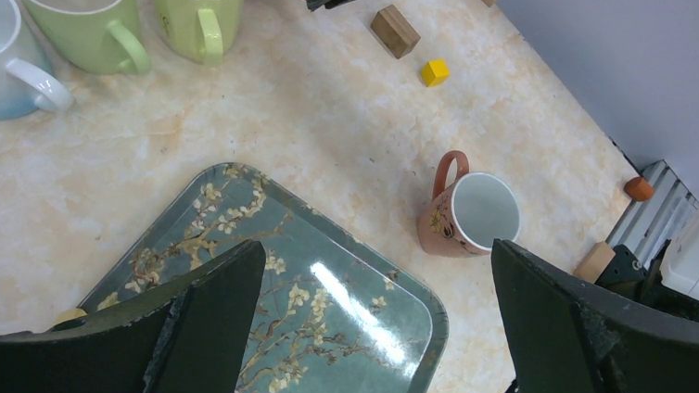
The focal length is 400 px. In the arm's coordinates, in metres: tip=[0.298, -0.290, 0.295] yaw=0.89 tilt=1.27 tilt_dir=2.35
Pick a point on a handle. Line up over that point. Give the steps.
Handle: pixel (54, 100)
Spot straight below the gripper: (280, 317)
Error right in the picture ≈ -0.200 m
Error up in the picture ≈ 0.152 m
Picture right, in the arm's axes = (cos(yaw), sin(yaw)) = (cos(0.89), sin(0.89)) = (0.629, 0.777)
Picture up, in the arm's axes = (-sin(yaw), cos(yaw)) = (-0.777, 0.629)
Move = error right × picture right + error up × picture up = -0.200 × (0.629, 0.777) + 0.152 × (-0.777, 0.629) = (-0.244, -0.060) m
Goal = tip + move = (0.298, -0.290) + (-0.244, -0.060) = (0.054, -0.350) m
Length of the move = √((-0.244)² + (-0.060)²) = 0.251 m
Lined up before the move (within 0.02 m)? 0.251 ≥ 0.02, so no
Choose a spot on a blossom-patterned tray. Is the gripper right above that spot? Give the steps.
Blossom-patterned tray: pixel (349, 333)
Spot straight below the gripper: (280, 317)
Error right in the picture ≈ 0.071 m
Error up in the picture ≈ -0.012 m
Picture right, in the arm's axes = (cos(yaw), sin(yaw)) = (cos(0.89), sin(0.89)) = (0.629, 0.777)
Picture up, in the arm's axes = (-sin(yaw), cos(yaw)) = (-0.777, 0.629)
Move = error right × picture right + error up × picture up = 0.071 × (0.629, 0.777) + (-0.012) × (-0.777, 0.629) = (0.054, 0.048) m
Goal = tip + move = (0.298, -0.290) + (0.054, 0.048) = (0.352, -0.242) m
Length of the move = √(0.054² + 0.048²) = 0.072 m
Lined up (within 0.02 m)? 0.072 ≥ 0.02, so no
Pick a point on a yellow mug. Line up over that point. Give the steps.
Yellow mug: pixel (198, 3)
Spot straight below the gripper: (280, 317)
Error right in the picture ≈ -0.106 m
Error up in the picture ≈ 0.246 m
Picture right, in the arm's axes = (cos(yaw), sin(yaw)) = (cos(0.89), sin(0.89)) = (0.629, 0.777)
Picture up, in the arm's axes = (-sin(yaw), cos(yaw)) = (-0.777, 0.629)
Move = error right × picture right + error up × picture up = -0.106 × (0.629, 0.777) + 0.246 × (-0.777, 0.629) = (-0.258, 0.072) m
Goal = tip + move = (0.298, -0.290) + (-0.258, 0.072) = (0.040, -0.218) m
Length of the move = √((-0.258)² + 0.072²) = 0.268 m
Lined up before the move (within 0.02 m)? 0.268 ≥ 0.02, so no
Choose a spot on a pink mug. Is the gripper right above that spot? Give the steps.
Pink mug: pixel (472, 214)
Spot straight below the gripper: (280, 317)
Error right in the picture ≈ 0.195 m
Error up in the picture ≈ 0.113 m
Picture right, in the arm's axes = (cos(yaw), sin(yaw)) = (cos(0.89), sin(0.89)) = (0.629, 0.777)
Picture up, in the arm's axes = (-sin(yaw), cos(yaw)) = (-0.777, 0.629)
Move = error right × picture right + error up × picture up = 0.195 × (0.629, 0.777) + 0.113 × (-0.777, 0.629) = (0.035, 0.223) m
Goal = tip + move = (0.298, -0.290) + (0.035, 0.223) = (0.333, -0.067) m
Length of the move = √(0.035² + 0.223²) = 0.226 m
Lined up (within 0.02 m)? 0.226 ≥ 0.02, so no
